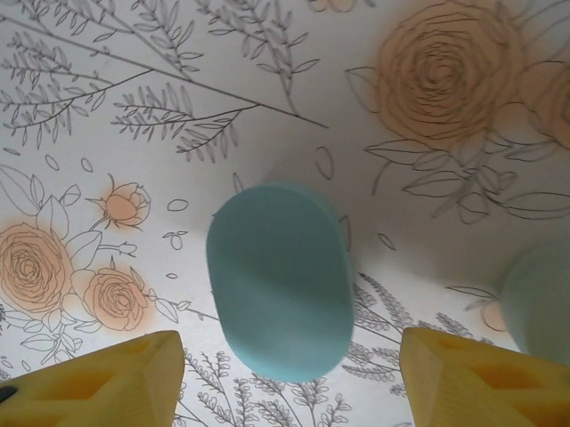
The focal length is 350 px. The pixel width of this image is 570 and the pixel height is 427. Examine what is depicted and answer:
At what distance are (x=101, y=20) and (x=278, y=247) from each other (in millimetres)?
103

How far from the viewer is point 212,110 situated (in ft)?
0.388

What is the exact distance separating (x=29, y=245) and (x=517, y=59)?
18.8cm

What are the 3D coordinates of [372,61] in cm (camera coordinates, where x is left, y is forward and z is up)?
(-2.6, 10.6, 4.6)

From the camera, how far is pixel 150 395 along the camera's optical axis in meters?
0.075

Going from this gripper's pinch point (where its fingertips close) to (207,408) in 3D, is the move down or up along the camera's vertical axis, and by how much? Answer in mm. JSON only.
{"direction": "down", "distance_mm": 43}

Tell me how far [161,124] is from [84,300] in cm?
8.0

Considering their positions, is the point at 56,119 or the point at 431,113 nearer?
the point at 431,113

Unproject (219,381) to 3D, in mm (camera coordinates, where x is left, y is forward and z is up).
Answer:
(27, 135, -66)

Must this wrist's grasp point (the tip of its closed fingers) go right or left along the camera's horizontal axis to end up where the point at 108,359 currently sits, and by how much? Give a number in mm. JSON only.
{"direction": "left", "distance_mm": 40}

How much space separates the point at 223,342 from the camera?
13.2cm

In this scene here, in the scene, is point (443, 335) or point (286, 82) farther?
point (286, 82)

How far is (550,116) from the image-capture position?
0.099 metres

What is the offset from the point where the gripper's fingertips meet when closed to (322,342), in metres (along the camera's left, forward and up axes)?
(-0.009, 0.004, -0.001)

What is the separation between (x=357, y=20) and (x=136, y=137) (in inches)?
3.33

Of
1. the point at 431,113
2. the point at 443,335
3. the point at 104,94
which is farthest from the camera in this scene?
the point at 104,94

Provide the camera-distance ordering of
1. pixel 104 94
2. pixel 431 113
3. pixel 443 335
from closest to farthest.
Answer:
pixel 443 335
pixel 431 113
pixel 104 94

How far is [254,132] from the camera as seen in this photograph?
0.117 metres

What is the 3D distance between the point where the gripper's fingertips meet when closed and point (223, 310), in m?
0.023

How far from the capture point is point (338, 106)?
0.110 metres

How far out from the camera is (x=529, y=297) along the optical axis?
0.096m

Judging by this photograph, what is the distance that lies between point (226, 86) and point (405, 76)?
0.188ft

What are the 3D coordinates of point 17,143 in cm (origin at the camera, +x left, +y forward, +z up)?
(10.7, 13.6, 2.8)

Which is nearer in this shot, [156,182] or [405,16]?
[405,16]

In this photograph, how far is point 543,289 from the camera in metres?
0.092

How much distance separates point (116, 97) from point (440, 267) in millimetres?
127

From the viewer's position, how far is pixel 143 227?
131 millimetres
